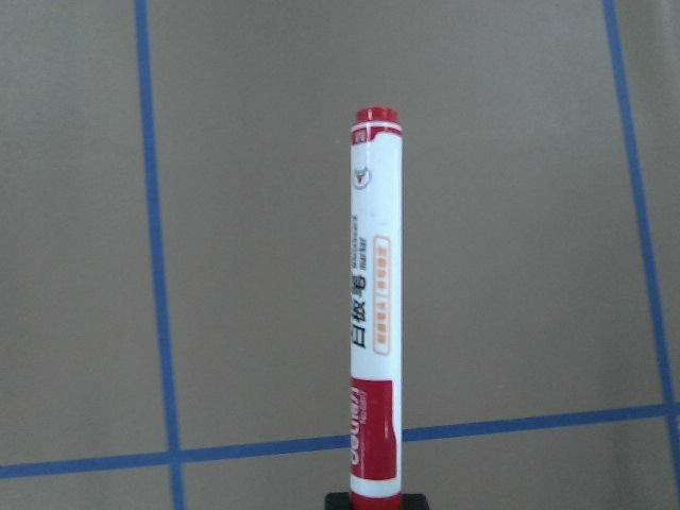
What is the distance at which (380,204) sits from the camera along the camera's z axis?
13.3cm

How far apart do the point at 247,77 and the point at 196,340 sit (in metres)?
0.218

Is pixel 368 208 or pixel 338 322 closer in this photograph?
pixel 368 208

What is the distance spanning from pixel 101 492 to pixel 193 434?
8.3 cm

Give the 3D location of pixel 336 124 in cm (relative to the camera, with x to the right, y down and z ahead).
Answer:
(-0.3, -10.9, 40.6)

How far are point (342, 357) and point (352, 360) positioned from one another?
263 millimetres

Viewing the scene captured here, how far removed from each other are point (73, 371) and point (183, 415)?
0.092 meters

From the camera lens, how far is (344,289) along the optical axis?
0.398m

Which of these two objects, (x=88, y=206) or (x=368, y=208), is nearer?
(x=368, y=208)

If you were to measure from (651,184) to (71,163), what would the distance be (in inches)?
18.80

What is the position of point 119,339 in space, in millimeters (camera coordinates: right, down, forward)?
(-174, 65, 388)

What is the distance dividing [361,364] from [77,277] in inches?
13.16

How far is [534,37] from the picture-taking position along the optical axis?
41.7 cm

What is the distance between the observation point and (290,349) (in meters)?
0.393

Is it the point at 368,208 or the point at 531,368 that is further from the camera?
the point at 531,368

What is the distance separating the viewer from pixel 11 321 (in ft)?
1.265

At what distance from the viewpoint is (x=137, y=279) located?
392mm

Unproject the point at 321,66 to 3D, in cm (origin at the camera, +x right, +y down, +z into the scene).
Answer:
(-1.5, -15.8, 40.8)

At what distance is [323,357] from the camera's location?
1.291 feet

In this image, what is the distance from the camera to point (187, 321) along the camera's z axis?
0.391m

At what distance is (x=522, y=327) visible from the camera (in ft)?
1.316
